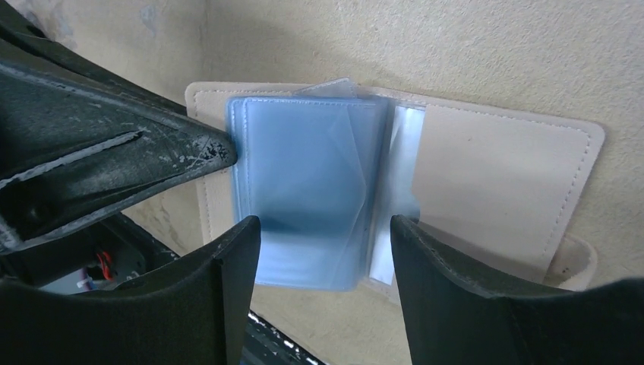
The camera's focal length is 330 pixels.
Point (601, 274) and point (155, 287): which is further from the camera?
Between point (601, 274) and point (155, 287), the greater distance from the camera belongs to point (601, 274).

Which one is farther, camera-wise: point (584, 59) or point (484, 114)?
Measured from the camera, the farther of point (584, 59) and point (484, 114) is point (484, 114).

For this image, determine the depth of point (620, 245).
Point (620, 245) sits 117 millimeters from the camera.

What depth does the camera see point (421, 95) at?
The depth of point (421, 95) is 134 millimeters.

